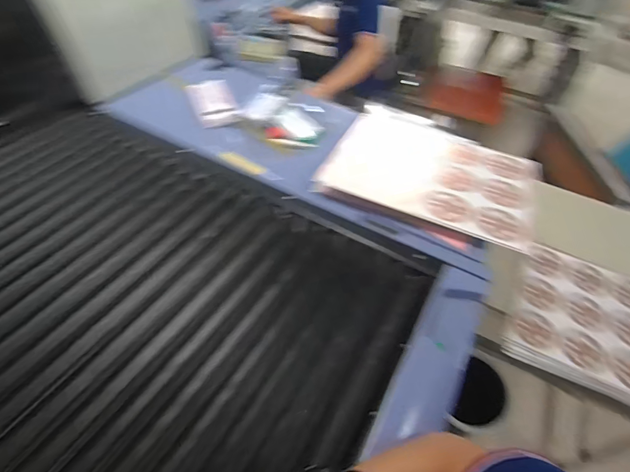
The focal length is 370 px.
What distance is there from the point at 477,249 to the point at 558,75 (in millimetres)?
2140

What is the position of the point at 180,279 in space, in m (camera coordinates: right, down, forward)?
(-0.225, 0.074, 0.636)

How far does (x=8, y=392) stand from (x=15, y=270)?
21.1 cm

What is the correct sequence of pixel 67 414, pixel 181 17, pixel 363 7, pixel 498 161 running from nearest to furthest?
pixel 67 414 → pixel 498 161 → pixel 181 17 → pixel 363 7

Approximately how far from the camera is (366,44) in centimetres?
154.6

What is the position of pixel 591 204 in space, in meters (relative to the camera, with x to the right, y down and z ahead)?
(0.854, -0.098, 1.077)

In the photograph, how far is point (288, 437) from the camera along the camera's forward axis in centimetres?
46.3

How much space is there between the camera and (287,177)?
753 mm

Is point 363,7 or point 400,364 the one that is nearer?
point 400,364

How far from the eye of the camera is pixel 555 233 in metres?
1.23

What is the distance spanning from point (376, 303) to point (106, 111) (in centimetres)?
78.9

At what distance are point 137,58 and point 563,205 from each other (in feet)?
4.39

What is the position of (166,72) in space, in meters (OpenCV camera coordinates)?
(-0.411, -0.458, 1.045)

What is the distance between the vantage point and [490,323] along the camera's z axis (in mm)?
792

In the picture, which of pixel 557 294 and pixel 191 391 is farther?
pixel 557 294

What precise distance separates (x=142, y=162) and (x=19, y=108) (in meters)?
0.97

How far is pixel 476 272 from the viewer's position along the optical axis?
0.62m

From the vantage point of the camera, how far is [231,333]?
57.5 cm

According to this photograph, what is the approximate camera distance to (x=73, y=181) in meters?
0.77

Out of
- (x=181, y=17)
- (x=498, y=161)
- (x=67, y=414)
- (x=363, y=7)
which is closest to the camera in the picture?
(x=67, y=414)

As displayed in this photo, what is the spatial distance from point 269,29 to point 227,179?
1297 millimetres

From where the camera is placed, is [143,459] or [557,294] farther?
[557,294]

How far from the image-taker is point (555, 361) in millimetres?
730
